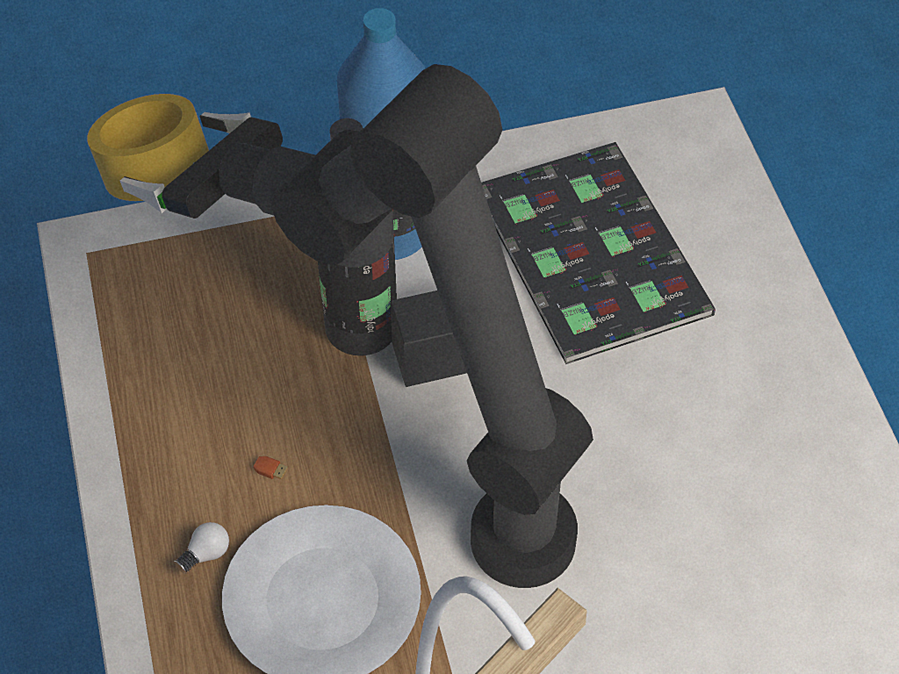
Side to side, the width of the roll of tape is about 0.3 feet.
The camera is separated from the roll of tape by 4.9 feet.
